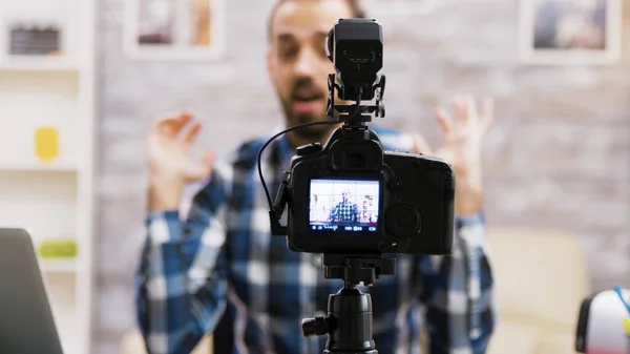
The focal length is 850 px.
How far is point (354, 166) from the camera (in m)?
1.048
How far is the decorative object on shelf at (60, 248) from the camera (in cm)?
299.6
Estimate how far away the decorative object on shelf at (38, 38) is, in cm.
306.1
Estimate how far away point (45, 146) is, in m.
3.025
